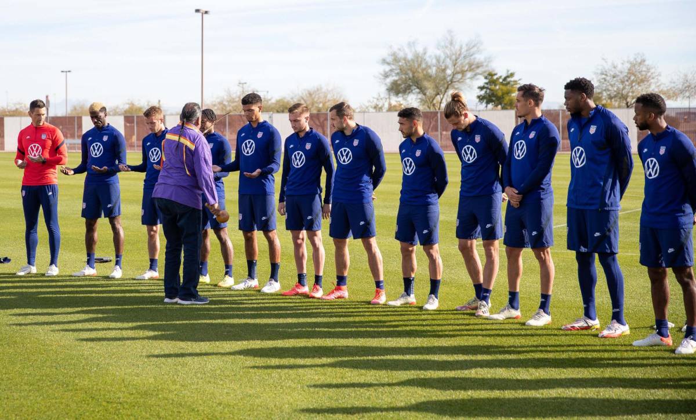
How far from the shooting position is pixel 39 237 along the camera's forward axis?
12.9m

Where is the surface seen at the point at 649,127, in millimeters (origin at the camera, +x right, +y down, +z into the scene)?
(2557, -698, 6172)

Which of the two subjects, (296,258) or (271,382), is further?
(296,258)

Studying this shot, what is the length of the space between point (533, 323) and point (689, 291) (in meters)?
1.44

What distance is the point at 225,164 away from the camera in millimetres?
9234

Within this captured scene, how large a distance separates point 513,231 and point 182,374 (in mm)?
3464

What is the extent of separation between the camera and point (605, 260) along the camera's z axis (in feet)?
21.4

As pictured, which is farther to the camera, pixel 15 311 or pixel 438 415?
pixel 15 311

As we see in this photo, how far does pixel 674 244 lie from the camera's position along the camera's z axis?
5969 millimetres

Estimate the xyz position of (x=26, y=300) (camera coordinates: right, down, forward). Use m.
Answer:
(-3.52, 0.99, 8.00)

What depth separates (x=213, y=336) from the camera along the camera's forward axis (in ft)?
21.4

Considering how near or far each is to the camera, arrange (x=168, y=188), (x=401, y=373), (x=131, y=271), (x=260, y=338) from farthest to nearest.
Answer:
1. (x=131, y=271)
2. (x=168, y=188)
3. (x=260, y=338)
4. (x=401, y=373)

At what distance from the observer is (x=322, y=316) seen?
24.2ft

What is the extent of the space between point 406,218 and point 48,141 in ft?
16.8

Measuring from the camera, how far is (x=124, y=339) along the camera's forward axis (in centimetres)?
637

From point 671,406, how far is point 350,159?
14.4 feet

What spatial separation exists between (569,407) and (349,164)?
411 cm

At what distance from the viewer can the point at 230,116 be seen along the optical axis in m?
60.6

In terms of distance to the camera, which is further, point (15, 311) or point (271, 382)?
point (15, 311)

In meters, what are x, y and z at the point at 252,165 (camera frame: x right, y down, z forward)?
(-1.16, -0.54, 8.86)

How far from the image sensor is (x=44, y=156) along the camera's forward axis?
32.1 ft

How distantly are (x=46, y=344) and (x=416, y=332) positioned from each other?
10.6ft

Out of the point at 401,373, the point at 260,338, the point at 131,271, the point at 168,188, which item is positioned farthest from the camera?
the point at 131,271
